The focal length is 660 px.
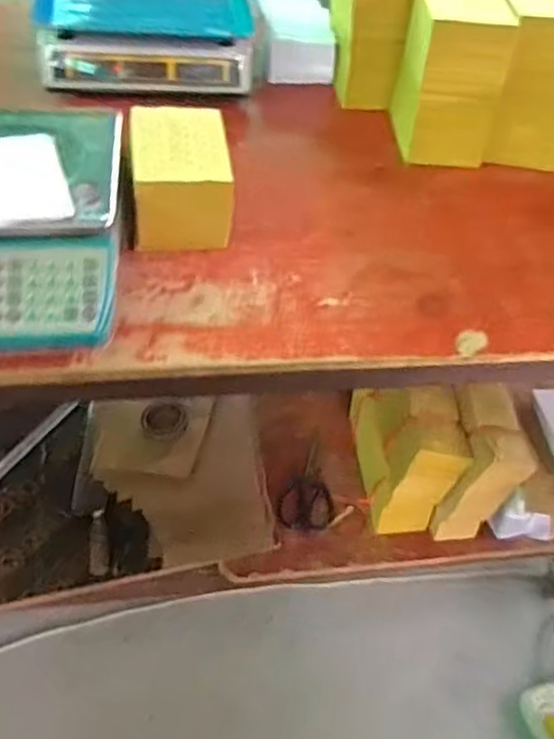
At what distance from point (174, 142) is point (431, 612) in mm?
1049

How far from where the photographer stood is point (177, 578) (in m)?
1.090

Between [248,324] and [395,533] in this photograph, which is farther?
[395,533]

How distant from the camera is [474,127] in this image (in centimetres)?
90.4

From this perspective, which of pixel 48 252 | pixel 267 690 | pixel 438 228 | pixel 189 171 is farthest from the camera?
pixel 267 690

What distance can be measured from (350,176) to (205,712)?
0.997 meters

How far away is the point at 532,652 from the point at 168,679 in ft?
2.398

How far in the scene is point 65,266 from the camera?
65.6cm

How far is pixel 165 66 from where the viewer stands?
978mm

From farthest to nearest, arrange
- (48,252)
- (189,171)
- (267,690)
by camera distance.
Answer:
(267,690)
(189,171)
(48,252)

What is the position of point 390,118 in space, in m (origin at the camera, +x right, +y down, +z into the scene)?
(0.186, -0.411, 1.045)

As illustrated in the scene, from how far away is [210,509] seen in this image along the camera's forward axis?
3.497 feet

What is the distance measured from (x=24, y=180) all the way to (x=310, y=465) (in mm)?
728

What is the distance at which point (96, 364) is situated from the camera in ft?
2.204

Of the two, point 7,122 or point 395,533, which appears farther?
point 395,533

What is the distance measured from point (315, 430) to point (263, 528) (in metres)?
0.245

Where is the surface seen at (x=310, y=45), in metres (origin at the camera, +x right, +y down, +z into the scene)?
(0.055, -0.529, 1.035)

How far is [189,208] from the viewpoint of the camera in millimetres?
748

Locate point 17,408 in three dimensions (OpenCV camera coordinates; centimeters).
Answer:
(-49.0, 7.2, 126.1)

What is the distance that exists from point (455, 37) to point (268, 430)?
0.735m

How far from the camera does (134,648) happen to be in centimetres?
129.6

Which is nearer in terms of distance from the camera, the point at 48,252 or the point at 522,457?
the point at 48,252

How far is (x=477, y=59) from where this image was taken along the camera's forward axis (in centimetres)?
84.7
